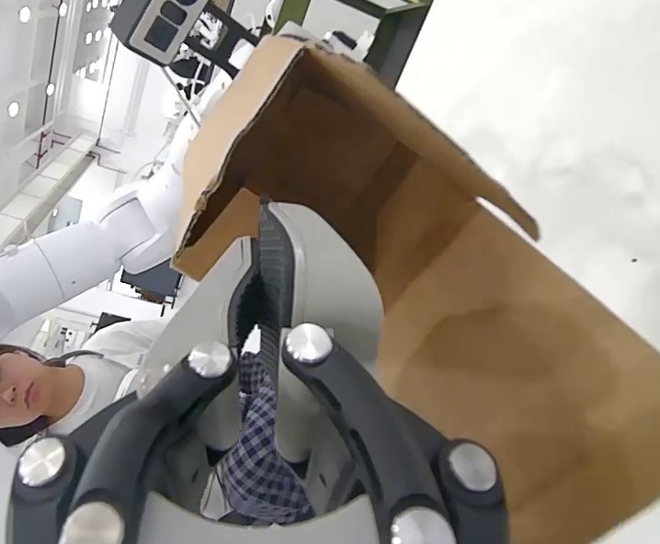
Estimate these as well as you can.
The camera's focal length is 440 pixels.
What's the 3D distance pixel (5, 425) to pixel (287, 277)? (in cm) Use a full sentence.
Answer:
The distance separating pixel (5, 425) and pixel (287, 277) is roughly 89.5 cm.
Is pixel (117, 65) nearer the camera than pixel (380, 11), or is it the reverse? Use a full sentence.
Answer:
Weighing pixel (117, 65) against pixel (380, 11) for camera distance, the nearer is pixel (380, 11).
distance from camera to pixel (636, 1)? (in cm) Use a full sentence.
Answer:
Pixel (636, 1) is at a depth of 31.2 cm.
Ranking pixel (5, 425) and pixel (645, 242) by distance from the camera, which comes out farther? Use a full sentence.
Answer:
From the camera's viewpoint, the farther of pixel (5, 425) and pixel (645, 242) is pixel (5, 425).
